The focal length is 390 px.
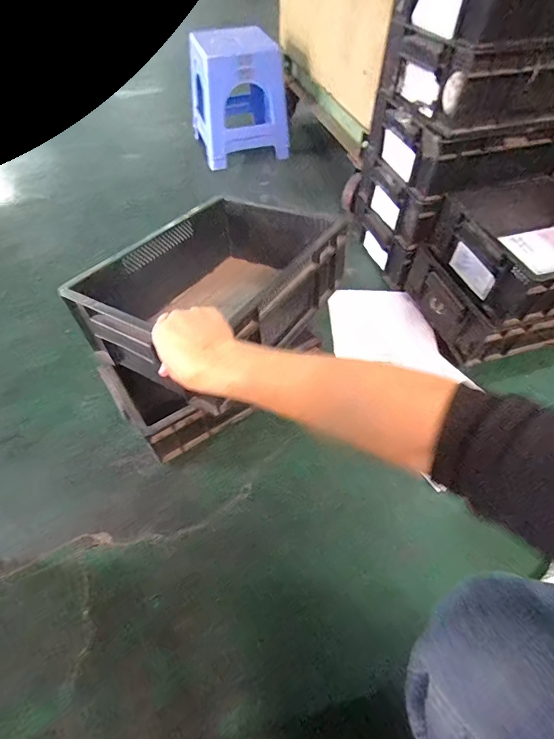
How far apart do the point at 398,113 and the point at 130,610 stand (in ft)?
2.996

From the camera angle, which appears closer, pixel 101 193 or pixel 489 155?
pixel 489 155

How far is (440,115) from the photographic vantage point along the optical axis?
631 mm

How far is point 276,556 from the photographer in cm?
58.2

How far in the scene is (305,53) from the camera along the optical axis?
43.69 inches

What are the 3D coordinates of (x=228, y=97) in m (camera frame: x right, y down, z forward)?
(-0.141, -0.794, 1.133)

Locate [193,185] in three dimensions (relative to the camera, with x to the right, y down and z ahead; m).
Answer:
(-0.255, -0.562, 1.185)

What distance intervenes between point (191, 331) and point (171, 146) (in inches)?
49.61

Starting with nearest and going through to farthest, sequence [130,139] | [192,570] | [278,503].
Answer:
[192,570]
[278,503]
[130,139]

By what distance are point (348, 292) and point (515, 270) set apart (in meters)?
0.350

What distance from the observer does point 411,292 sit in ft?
2.822

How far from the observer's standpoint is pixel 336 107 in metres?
1.093

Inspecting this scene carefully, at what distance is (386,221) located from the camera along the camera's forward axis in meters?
0.850

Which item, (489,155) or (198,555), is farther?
(489,155)

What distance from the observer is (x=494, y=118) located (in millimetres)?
635

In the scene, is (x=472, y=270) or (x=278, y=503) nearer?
(x=278, y=503)

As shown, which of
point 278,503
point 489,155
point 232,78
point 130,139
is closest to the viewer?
point 278,503

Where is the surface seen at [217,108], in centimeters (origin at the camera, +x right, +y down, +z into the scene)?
(-17.8, -77.6, 115.4)

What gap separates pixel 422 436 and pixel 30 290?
947 millimetres

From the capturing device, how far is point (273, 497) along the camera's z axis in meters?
0.624

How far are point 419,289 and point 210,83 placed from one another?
86.0 centimetres

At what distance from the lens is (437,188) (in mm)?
716

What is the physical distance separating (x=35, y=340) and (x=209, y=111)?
2.767 ft
